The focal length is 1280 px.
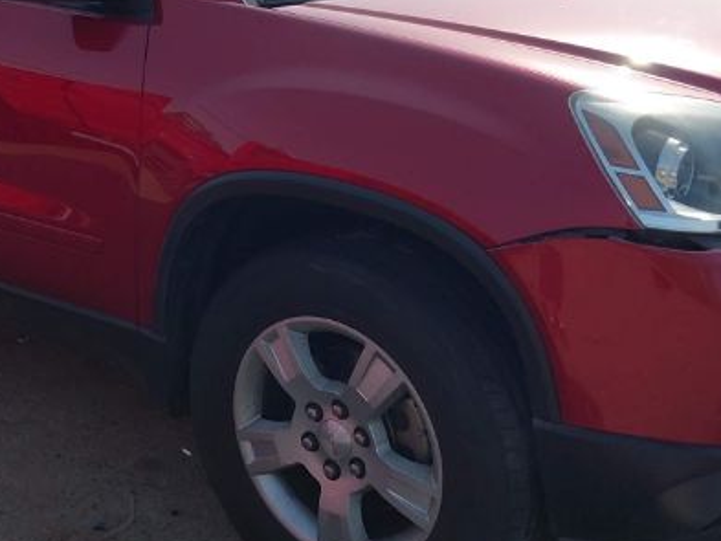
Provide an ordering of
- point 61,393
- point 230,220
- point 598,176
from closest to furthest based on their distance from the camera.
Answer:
point 598,176 < point 230,220 < point 61,393

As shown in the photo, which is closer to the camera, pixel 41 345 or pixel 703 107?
pixel 703 107

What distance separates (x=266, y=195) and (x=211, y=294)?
1.36ft

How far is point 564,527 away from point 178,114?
118cm

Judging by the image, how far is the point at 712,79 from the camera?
2543 millimetres

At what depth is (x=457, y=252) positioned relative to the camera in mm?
2466

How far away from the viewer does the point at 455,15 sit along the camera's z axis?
284 centimetres

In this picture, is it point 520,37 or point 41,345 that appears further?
point 41,345

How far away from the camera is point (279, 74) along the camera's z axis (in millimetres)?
2687

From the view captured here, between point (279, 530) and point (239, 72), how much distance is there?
1.03 meters

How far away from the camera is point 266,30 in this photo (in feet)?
8.99

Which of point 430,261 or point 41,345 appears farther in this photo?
point 41,345

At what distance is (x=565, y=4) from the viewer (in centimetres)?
308

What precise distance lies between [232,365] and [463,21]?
91 centimetres

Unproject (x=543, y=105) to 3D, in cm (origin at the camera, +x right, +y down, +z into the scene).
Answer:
(34, -31, 242)

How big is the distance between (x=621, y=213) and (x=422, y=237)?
397mm

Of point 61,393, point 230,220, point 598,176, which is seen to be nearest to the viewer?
point 598,176

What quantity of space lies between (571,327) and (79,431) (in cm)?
188

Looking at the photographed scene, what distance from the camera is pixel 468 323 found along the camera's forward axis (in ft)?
8.43

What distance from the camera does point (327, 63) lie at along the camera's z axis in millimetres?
2646

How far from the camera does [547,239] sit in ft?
7.81

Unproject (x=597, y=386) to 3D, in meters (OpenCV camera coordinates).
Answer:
(0.43, 0.21, 2.42)

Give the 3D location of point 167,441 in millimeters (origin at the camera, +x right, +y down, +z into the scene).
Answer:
(-564, 497, 3763)
